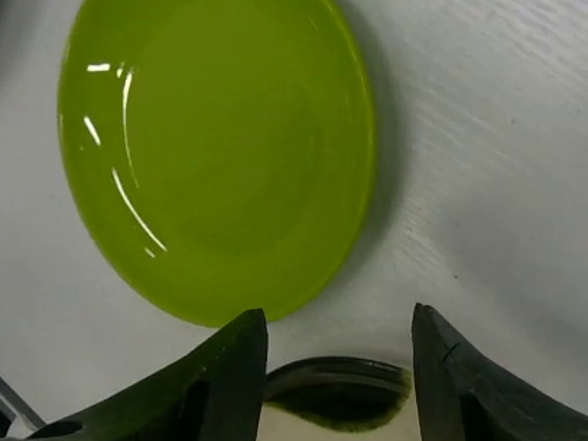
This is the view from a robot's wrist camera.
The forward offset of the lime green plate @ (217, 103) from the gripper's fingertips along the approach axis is eleven centimetres.
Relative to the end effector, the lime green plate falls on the left.
